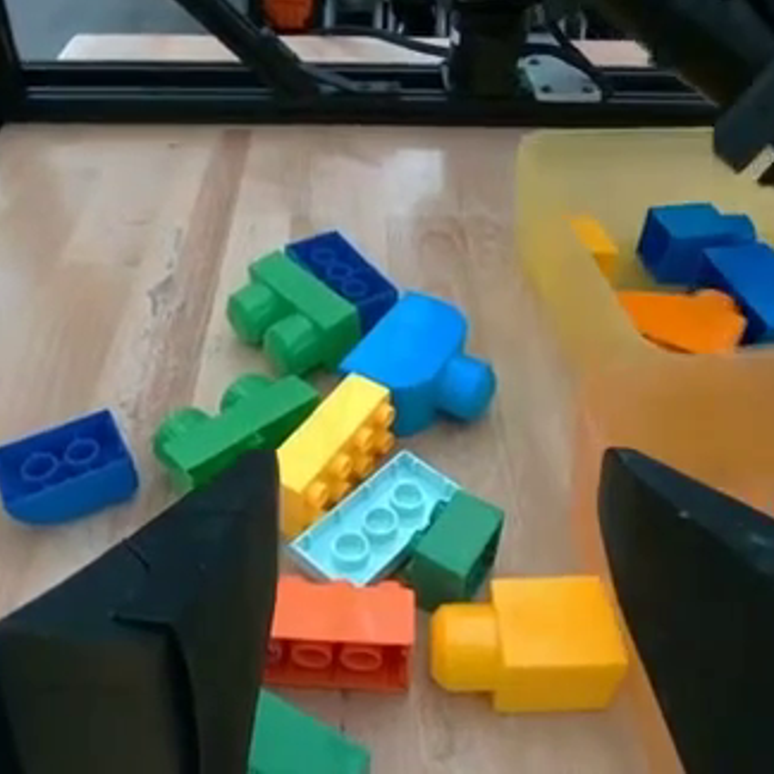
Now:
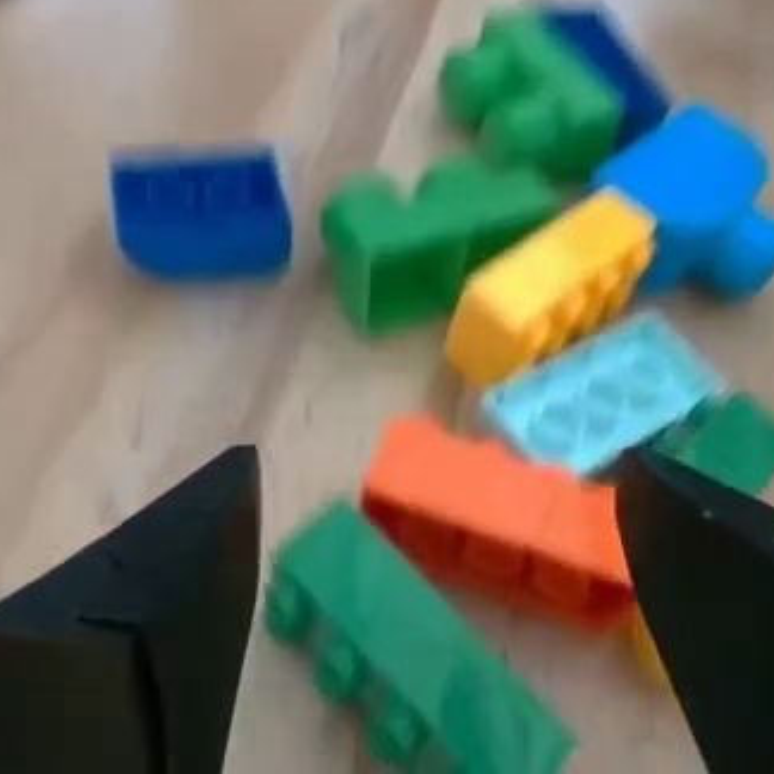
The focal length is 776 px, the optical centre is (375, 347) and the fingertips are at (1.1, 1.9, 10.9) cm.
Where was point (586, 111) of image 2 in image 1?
[334, 316]
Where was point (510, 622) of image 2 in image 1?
[342, 698]
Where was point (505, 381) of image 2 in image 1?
[307, 528]
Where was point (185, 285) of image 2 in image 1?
[64, 527]
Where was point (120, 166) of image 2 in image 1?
out of view
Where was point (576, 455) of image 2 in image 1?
[369, 564]
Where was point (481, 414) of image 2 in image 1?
[290, 558]
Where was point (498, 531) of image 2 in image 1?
[311, 635]
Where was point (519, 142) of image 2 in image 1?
[290, 351]
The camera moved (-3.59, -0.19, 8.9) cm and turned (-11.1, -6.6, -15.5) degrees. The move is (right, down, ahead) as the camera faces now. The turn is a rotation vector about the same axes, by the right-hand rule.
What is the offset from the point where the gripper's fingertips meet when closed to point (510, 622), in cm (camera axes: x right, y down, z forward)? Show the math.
Match in image 1: (342, 698)
Lens distortion: small
Corrected for the turn = (342, 698) rotated by (11.1, 6.6, 15.5) degrees = (363, 522)
Shift in x = 363 - 510 = -147 px
Pixels from centre = 363 - 375 = -12 px
Depth = (focal length * move right - pixels from centre * move ahead) / shift = (776 * (-3.59) - (-12) * 8.9) / (-147) = (-2785.84 - (-106.8)) / (-147) = -2679.04 / (-147) = 18.2 cm
Right of the camera = (x - centre x) * depth / focal length = (510 - 375) * 18.2 / 776 = 3.2 cm
Down from the camera = (y - centre y) * depth / focal length = (622 - 347) * 18.2 / 776 = 6.4 cm
From the fingertips = (right, down, depth) - fingertips = (3.2, 6.4, 18.2) - (1.1, 1.9, 10.9) = (2.1, 4.5, 7.3) cm
Between the fingers? no
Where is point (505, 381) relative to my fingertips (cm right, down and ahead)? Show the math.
Match in image 1: (307, 528)
Lens distortion: small
Corrected for the turn = (307, 528) rotated by (11.1, 6.6, 15.5) degrees = (372, 364)
Shift in x = 372 - 505 = -133 px
Pixels from centre = 372 - 375 = -3 px
Depth = (focal length * move right - pixels from centre * move ahead) / shift = (776 * (-3.59) - (-3) * 8.9) / (-133) = (-2785.84 - (-26.7)) / (-133) = -2759.14 / (-133) = 20.7 cm
Right of the camera = (x - centre x) * depth / focal length = (505 - 375) * 20.7 / 776 = 3.5 cm
Down from the camera = (y - centre y) * depth / focal length = (381 - 347) * 20.7 / 776 = 0.9 cm
From the fingertips = (right, down, depth) - fingertips = (3.5, 0.9, 20.7) - (1.1, 1.9, 10.9) = (2.4, -1.0, 9.8) cm
Between the fingers? no
